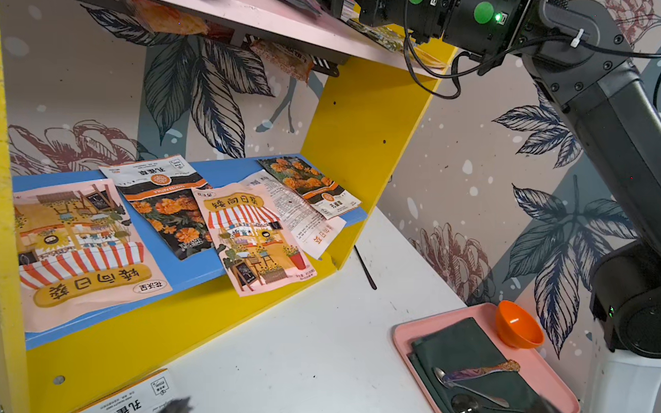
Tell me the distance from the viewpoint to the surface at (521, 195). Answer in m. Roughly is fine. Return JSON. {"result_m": 0.77}
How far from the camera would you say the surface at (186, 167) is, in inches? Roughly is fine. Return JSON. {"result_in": 21}
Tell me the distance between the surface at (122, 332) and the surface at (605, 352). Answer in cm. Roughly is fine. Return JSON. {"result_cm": 54}
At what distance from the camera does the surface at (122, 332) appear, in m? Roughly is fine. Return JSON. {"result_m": 0.45}
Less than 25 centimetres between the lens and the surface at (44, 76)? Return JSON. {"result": false}
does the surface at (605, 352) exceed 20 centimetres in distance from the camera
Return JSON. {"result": true}
